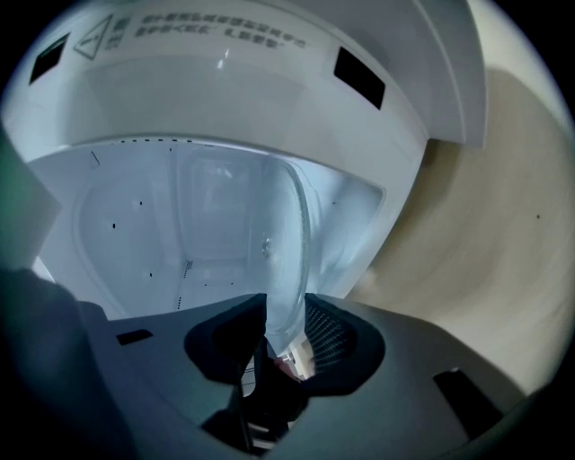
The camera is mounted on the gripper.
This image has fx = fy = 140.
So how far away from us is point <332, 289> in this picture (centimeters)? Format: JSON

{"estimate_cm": 10}

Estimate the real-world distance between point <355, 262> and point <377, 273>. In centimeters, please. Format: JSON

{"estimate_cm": 4}

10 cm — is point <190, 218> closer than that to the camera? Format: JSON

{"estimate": false}

